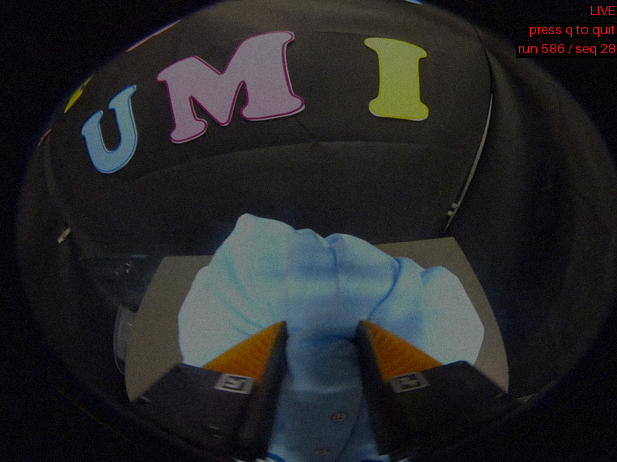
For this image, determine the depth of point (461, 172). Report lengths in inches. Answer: Approx. 19.7 in.
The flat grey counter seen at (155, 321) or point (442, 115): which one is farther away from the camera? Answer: Point (442, 115).
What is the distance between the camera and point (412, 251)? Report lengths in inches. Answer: Approx. 8.6 in.
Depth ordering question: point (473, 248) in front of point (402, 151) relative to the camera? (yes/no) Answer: No.
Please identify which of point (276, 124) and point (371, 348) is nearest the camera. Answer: Point (371, 348).
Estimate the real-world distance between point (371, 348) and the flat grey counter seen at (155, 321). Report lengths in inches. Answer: Approx. 9.2 in.
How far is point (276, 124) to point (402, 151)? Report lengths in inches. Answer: Approx. 12.8 in.
